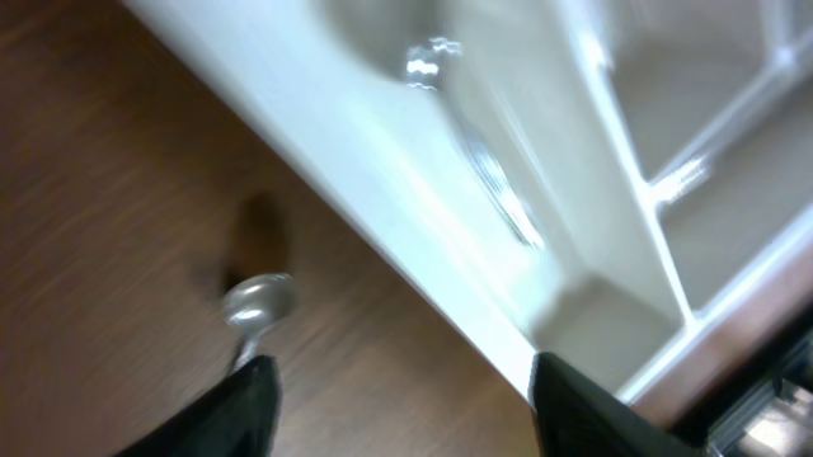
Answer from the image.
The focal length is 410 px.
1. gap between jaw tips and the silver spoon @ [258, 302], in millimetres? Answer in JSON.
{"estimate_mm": 102}
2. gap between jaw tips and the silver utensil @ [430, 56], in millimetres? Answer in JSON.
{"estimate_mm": 124}
